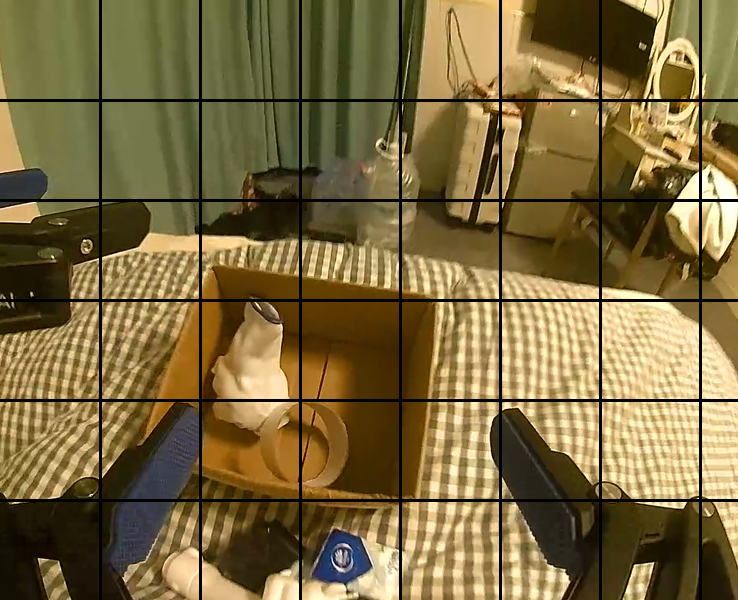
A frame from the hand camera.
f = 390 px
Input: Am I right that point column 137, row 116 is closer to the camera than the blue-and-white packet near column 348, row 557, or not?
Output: no
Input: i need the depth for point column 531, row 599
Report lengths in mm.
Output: 248 millimetres
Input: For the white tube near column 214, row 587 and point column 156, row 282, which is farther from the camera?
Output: point column 156, row 282
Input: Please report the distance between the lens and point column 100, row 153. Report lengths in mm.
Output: 904 millimetres
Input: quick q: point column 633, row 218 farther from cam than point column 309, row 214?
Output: no
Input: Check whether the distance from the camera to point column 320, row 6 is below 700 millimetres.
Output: no
